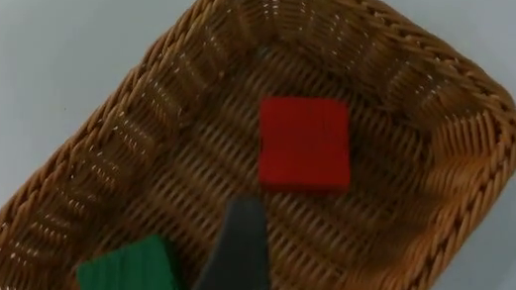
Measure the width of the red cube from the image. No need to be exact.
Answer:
around 5 cm
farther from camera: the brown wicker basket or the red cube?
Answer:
the brown wicker basket
